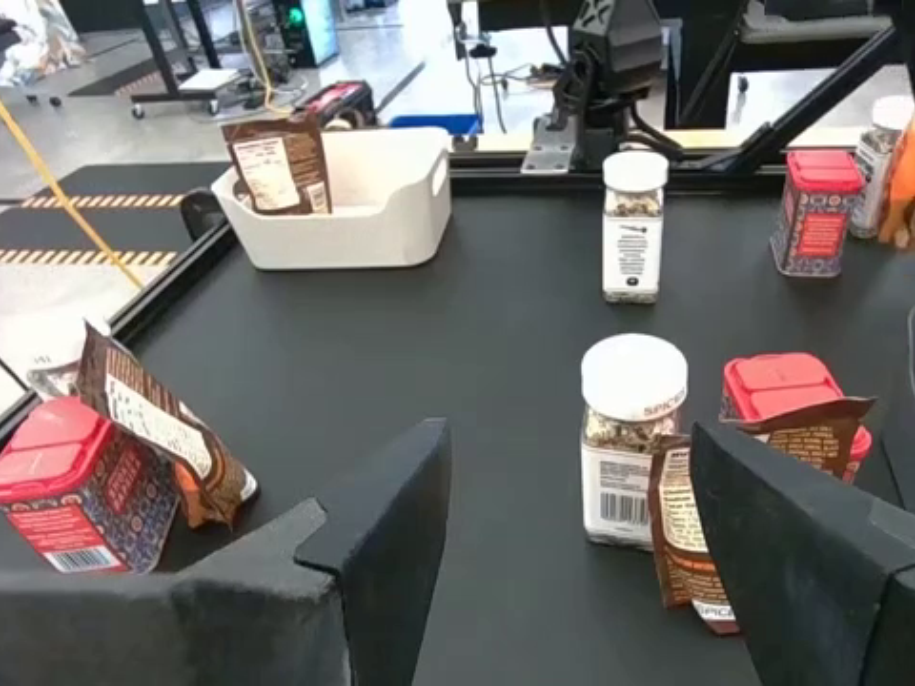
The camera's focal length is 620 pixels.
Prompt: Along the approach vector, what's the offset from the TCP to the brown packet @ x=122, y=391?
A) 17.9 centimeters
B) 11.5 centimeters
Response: A)

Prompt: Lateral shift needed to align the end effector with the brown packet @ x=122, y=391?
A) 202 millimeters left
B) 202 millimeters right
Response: A)

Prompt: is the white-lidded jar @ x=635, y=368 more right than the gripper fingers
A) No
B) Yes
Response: B)

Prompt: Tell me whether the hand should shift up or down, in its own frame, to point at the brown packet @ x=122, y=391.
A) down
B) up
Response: A)

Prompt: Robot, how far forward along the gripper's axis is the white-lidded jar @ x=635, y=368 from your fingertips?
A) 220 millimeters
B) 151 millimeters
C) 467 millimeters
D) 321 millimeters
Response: B)

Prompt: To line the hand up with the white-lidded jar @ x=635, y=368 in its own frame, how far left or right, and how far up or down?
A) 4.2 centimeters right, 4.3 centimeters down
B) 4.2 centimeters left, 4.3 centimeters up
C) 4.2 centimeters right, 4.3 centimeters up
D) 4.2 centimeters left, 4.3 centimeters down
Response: A)

